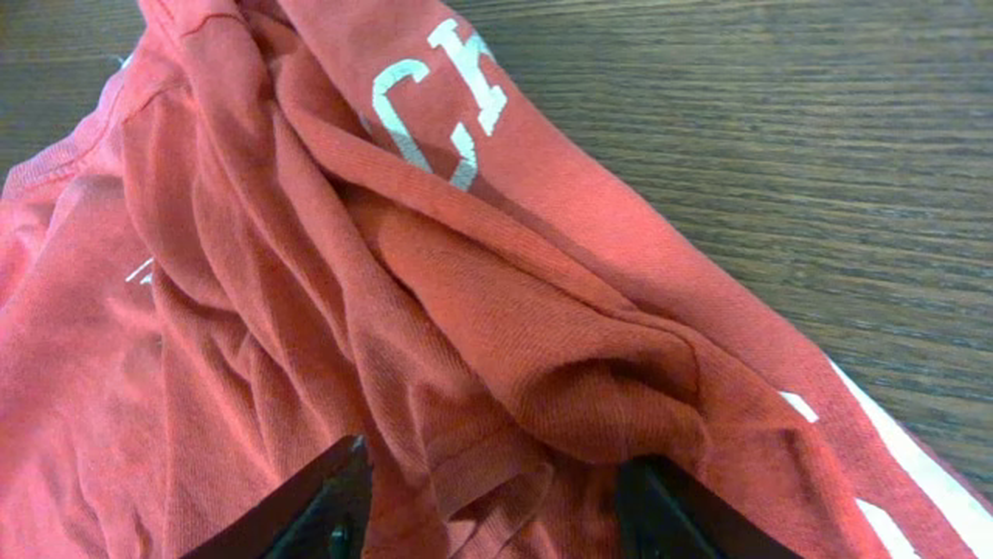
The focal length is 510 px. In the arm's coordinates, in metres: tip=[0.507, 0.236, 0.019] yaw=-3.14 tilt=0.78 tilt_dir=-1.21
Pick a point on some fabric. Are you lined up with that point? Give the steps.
Fabric: at (326, 255)
Going straight down, the gripper lands at: (490, 462)
Gap right in the image ~ -0.041 m
Gap up in the image ~ 0.045 m
Image right, in the arm's axes = (cos(yaw), sin(yaw)) = (cos(-3.14), sin(-3.14)) = (-1.000, -0.002)
Image up, in the arm's axes = (-sin(yaw), cos(yaw)) = (0.002, -1.000)
Move = gap right * image right + gap up * image up = -0.041 * (-1.000, -0.002) + 0.045 * (0.002, -1.000) = (0.041, -0.045) m
New position = tip + move = (0.507, 0.236) + (0.041, -0.045) = (0.548, 0.191) m
Distance to move = sqrt(0.041**2 + (-0.045)**2) = 0.061 m
Lined up (within 0.02 m)? 0.061 >= 0.02, so no
